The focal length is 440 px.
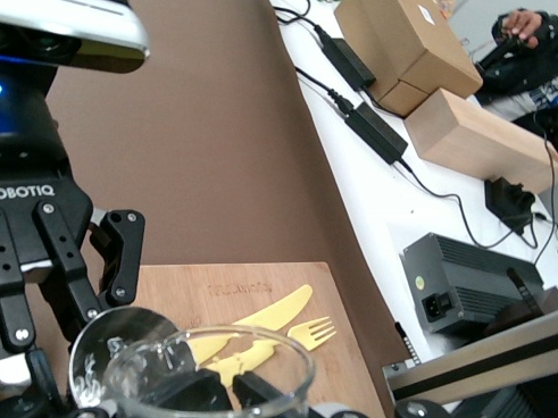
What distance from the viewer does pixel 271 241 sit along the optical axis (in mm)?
480

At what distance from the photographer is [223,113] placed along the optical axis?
0.556 metres

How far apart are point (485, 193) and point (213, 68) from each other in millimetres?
600

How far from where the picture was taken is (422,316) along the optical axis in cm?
55.6

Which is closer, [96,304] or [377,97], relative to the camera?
[96,304]

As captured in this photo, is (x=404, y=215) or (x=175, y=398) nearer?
(x=175, y=398)

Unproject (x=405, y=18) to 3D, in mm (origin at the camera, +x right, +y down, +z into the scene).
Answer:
(222, -336, 792)

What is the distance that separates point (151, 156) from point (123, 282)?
0.271 metres

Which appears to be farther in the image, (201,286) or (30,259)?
(201,286)

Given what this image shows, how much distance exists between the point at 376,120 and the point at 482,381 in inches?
18.22

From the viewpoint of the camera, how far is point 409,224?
667mm

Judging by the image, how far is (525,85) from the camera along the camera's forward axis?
1.402 metres

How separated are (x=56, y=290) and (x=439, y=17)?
0.933 metres

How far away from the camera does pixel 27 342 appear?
6.24 inches

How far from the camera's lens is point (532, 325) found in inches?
13.61

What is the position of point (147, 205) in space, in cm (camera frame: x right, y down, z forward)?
(-12.6, -0.4, 41.4)

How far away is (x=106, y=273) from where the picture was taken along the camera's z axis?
8.37 inches
